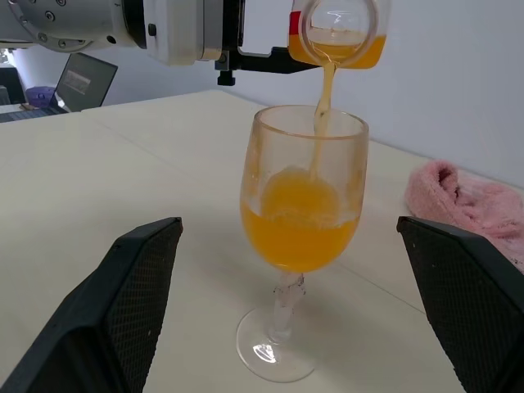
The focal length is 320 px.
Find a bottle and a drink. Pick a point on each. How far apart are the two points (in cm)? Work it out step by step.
Bottle: pixel (345, 32), depth ≈ 17.1 cm
Drink: pixel (297, 232), depth ≈ 17.0 cm
Gap across the image ≈ 11.0 cm
Depth gap = 17.1 − 17.0 = 0.1 cm
Distance = √(gap across the image² + depth gap²) = √(11.0² + 0.1²) = 11.0 cm
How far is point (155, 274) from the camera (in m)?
0.079
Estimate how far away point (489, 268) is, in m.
0.065
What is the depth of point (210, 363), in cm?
22.8
